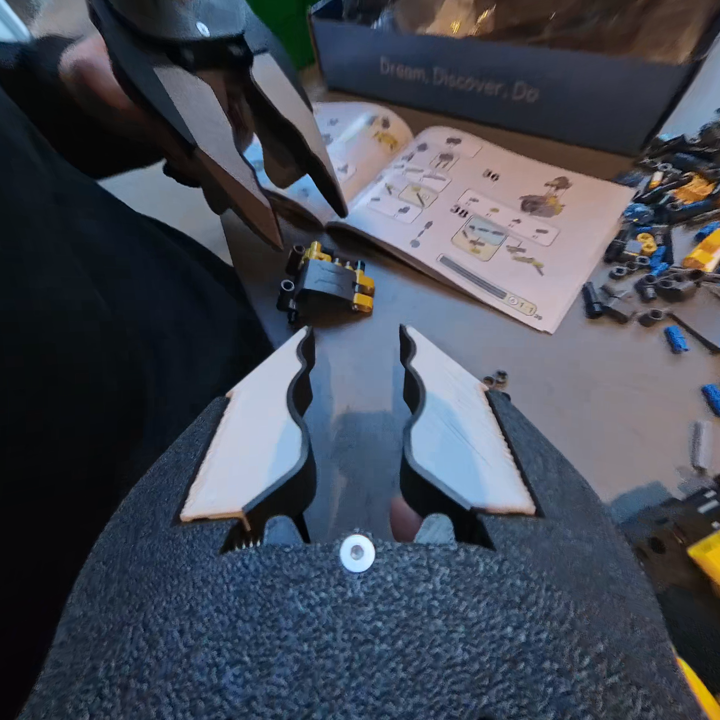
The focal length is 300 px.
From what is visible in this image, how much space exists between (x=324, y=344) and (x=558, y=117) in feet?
0.831

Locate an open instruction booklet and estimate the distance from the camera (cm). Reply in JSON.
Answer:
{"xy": [487, 218], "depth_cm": 21.9}

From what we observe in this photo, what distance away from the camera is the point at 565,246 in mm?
199

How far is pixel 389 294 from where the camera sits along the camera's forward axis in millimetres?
209

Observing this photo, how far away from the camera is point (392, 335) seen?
19.4 centimetres

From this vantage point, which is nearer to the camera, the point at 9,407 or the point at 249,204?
the point at 9,407

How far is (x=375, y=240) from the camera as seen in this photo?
0.721ft

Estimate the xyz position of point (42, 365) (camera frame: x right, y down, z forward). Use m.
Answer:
(-0.125, 0.002, 0.119)

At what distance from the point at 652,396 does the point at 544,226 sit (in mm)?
126

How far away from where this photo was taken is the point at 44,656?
0.116 metres

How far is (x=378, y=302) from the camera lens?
20.8 cm

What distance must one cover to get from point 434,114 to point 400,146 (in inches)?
2.51

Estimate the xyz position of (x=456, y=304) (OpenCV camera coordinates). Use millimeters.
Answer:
(64, -36, 198)

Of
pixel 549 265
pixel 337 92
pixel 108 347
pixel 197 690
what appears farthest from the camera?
pixel 337 92

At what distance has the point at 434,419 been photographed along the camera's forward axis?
0.085 metres

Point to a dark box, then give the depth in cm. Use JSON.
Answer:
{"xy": [506, 78], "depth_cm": 23.4}

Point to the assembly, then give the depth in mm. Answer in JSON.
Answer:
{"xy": [327, 282], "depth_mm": 191}

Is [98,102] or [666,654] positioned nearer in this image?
[666,654]

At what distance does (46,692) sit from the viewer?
4.1 centimetres

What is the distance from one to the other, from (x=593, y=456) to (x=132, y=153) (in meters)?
0.372
